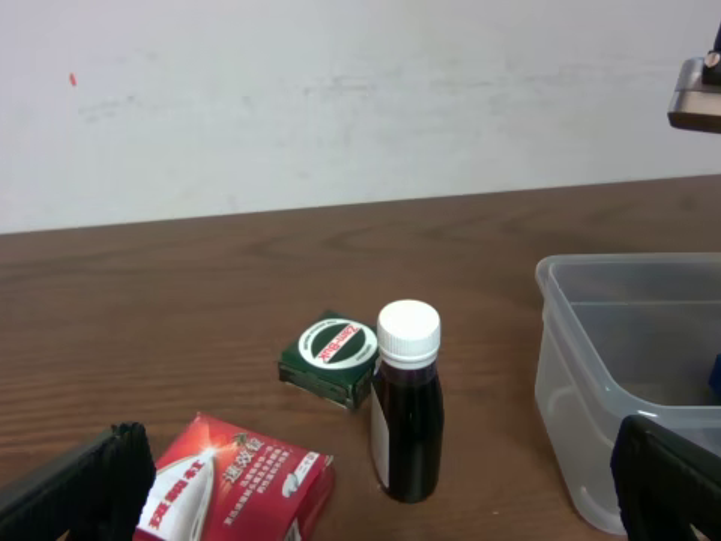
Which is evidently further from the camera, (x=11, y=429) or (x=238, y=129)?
(x=238, y=129)

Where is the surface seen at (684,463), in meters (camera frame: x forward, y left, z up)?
(0.073, -0.050, -0.030)

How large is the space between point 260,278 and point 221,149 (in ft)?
0.580

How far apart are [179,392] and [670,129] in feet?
2.141

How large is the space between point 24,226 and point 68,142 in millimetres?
125

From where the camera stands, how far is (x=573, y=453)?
251 mm

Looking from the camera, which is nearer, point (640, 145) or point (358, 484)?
point (358, 484)

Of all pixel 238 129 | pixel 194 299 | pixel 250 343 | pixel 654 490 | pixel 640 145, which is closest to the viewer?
pixel 654 490

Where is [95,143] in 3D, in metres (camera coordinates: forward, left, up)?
(0.541, 0.293, 0.140)

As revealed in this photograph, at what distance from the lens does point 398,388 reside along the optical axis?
0.234 meters

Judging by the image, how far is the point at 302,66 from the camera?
0.524m

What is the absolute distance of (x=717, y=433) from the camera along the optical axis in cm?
19.0

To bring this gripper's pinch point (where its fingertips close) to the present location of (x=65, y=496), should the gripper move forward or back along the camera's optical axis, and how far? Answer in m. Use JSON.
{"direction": "back", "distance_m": 0.024}

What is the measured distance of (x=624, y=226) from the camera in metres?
0.547

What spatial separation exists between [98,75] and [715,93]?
537 millimetres

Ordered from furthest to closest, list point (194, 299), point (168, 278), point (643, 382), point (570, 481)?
point (168, 278) → point (194, 299) → point (643, 382) → point (570, 481)

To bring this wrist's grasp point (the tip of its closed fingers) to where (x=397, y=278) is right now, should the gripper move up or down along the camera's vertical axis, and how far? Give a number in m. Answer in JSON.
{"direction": "up", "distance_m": 0.026}

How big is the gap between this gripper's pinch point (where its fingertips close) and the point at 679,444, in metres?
0.054

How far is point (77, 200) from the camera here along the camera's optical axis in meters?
0.572

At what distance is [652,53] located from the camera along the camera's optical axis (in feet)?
1.854

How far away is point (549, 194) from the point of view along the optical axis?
0.634 metres

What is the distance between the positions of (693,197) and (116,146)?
70.1 centimetres

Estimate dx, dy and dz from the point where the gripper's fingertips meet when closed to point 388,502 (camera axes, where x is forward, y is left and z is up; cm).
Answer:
(17.5, -1.5, -9.5)

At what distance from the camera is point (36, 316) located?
441mm

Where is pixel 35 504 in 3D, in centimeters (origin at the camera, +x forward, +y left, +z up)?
(6.5, 4.3, -3.1)

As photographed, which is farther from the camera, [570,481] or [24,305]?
[24,305]

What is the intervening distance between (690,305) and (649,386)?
0.211 feet
